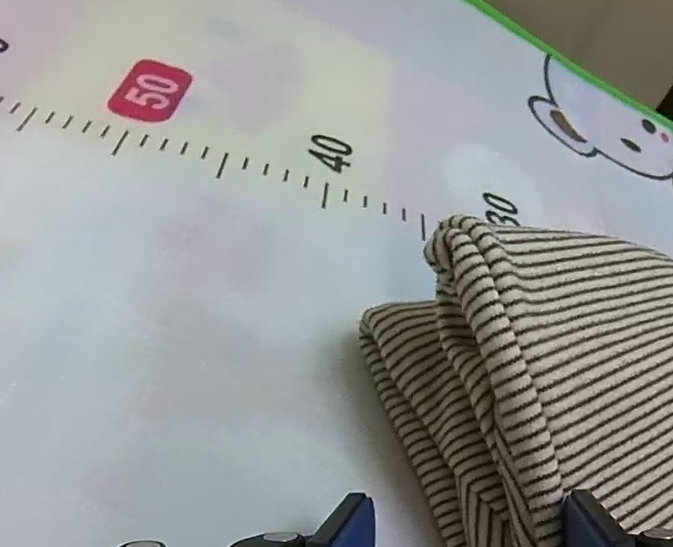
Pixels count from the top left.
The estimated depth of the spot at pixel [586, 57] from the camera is 58.3 centimeters.
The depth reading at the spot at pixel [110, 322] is 20.7 centimeters.
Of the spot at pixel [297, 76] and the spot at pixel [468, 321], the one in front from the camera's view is the spot at pixel [468, 321].
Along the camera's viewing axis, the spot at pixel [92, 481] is 16.5 centimeters out.
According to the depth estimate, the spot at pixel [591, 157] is 46.7 centimeters from the camera.
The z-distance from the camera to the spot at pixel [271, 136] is 31.7 centimeters.
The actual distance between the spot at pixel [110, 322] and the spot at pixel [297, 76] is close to 21.4 centimeters.
